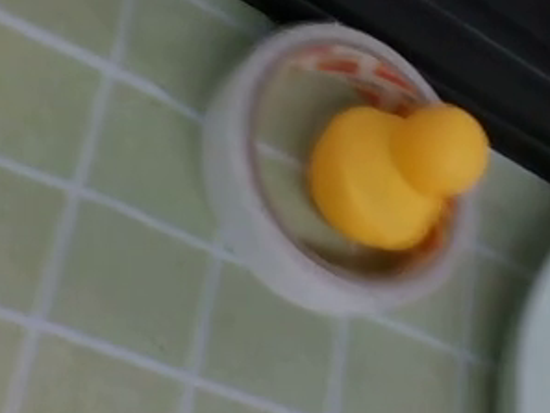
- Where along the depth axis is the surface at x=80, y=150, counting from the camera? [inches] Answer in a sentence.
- As far as I can tell, the surface at x=80, y=150 is 13.0 in from the camera.
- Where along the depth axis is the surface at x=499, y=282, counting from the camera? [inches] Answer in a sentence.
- As far as I can tell, the surface at x=499, y=282 is 16.2 in from the camera.
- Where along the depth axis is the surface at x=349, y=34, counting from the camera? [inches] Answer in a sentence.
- As far as I can tell, the surface at x=349, y=34 is 15.2 in from the camera.
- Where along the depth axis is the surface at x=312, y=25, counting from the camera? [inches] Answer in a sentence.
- As far as I can tell, the surface at x=312, y=25 is 14.9 in from the camera.
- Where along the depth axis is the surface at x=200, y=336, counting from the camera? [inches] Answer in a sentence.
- As far as I can tell, the surface at x=200, y=336 is 13.0 in from the camera.
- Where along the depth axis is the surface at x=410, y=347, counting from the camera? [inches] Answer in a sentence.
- As far as I can tell, the surface at x=410, y=347 is 14.8 in from the camera.
